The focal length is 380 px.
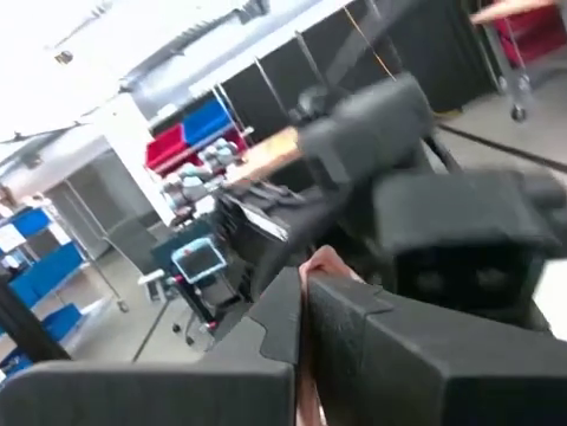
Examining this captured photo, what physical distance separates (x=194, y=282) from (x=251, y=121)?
89.71 inches

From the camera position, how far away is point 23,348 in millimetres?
512

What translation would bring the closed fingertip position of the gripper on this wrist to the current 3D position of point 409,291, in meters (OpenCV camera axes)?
(0.038, 0.007, 0.022)

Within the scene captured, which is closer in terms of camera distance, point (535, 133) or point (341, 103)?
point (341, 103)

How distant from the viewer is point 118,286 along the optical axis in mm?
4973

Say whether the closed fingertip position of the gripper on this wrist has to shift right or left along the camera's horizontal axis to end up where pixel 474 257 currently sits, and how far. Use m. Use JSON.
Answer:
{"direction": "right", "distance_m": 0.054}

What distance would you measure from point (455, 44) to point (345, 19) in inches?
44.64

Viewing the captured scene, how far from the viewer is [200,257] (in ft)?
8.03

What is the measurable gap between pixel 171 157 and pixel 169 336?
71.44 inches

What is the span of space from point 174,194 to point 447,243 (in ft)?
8.24

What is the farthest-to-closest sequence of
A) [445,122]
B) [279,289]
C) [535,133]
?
[445,122]
[535,133]
[279,289]

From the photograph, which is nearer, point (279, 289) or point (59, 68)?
point (279, 289)

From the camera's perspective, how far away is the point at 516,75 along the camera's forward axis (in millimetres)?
3576

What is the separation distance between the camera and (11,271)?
360.2cm

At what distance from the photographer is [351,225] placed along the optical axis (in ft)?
0.60

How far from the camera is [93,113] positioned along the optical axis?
4629mm

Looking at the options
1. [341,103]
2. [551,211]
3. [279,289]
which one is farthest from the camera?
[341,103]

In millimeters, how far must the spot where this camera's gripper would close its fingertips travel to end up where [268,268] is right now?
71

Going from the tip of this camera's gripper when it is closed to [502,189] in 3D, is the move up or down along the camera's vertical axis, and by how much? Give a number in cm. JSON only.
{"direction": "up", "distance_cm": 2.6}

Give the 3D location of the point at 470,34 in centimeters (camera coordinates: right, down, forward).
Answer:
(186.5, -177.8, 392.2)

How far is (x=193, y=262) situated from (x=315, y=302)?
2475 millimetres

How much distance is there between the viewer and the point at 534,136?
3.00 m

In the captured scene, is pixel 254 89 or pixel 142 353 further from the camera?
pixel 254 89

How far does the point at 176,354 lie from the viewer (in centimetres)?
292.7

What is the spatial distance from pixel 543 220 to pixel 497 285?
2.5 cm

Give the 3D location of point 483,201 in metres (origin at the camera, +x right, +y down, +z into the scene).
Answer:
(0.060, -0.003, 0.119)

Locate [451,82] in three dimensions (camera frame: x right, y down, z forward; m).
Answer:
(1.727, -1.345, 4.035)
